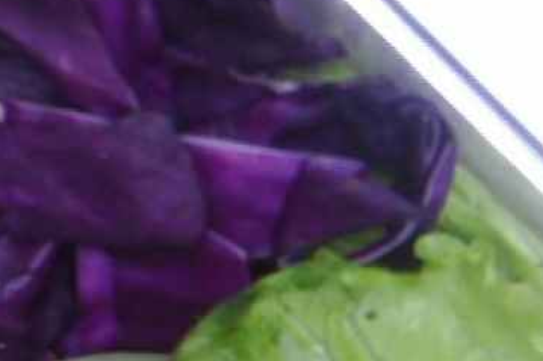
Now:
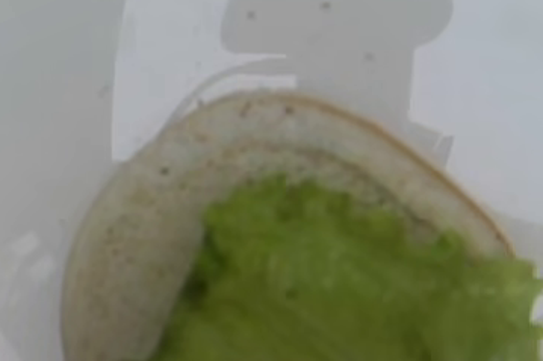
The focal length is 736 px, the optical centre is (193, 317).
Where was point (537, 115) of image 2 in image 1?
out of view
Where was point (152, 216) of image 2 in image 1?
out of view
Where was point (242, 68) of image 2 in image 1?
out of view
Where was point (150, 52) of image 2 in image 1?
out of view
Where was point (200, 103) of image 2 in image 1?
out of view
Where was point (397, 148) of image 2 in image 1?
out of view
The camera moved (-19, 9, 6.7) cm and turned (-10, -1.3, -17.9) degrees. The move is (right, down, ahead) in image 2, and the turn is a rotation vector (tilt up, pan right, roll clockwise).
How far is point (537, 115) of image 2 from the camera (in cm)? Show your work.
Match in image 1: out of view, so can't triangulate
Estimated depth ≈ 13.4 cm
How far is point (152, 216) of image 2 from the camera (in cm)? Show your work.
Match in image 1: out of view, so can't triangulate
Estimated depth ≈ 14.0 cm
